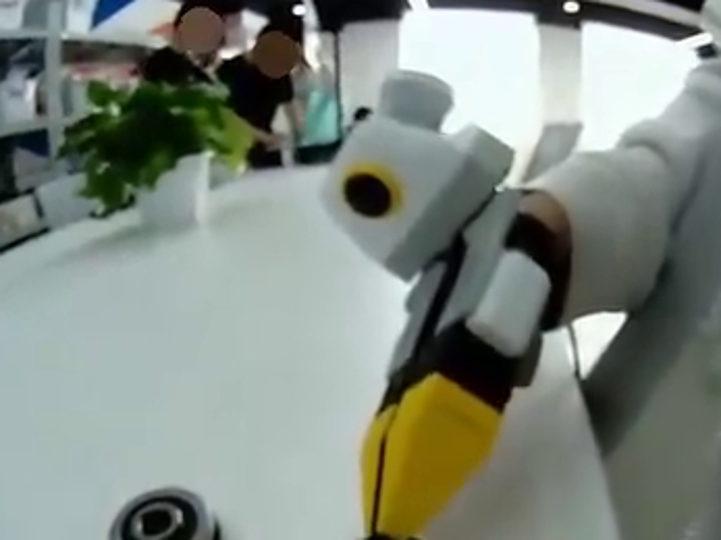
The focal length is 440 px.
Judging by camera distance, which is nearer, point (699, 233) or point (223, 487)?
point (223, 487)

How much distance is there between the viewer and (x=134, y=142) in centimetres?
65.5

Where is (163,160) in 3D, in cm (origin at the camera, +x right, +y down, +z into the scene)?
(-32.5, -19.5, 67.3)

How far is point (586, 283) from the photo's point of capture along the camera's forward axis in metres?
0.199

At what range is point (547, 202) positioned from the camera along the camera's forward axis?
0.633 ft

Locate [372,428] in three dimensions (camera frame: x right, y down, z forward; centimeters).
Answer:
(0.4, 5.5, 14.5)

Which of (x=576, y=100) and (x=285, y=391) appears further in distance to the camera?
(x=576, y=100)

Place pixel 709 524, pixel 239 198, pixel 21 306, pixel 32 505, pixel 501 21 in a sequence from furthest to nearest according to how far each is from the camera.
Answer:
pixel 501 21, pixel 239 198, pixel 21 306, pixel 32 505, pixel 709 524

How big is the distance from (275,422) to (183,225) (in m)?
0.641

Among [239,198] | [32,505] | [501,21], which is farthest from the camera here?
[501,21]

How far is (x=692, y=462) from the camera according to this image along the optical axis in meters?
0.144

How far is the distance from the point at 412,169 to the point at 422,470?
0.117m

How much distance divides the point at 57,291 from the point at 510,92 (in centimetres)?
499.2

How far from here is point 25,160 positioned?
81.36 inches

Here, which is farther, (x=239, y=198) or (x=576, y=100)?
(x=576, y=100)

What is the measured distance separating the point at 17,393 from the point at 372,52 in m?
5.305

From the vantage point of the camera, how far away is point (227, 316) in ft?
1.136

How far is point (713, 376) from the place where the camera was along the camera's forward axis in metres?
0.158

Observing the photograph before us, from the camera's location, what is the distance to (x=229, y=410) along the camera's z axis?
0.223 metres

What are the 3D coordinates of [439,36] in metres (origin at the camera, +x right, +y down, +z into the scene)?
(0.856, -2.759, 4.563)

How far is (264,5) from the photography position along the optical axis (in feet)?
13.799

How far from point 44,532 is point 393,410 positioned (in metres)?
0.167

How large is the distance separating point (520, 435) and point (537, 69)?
5191 mm
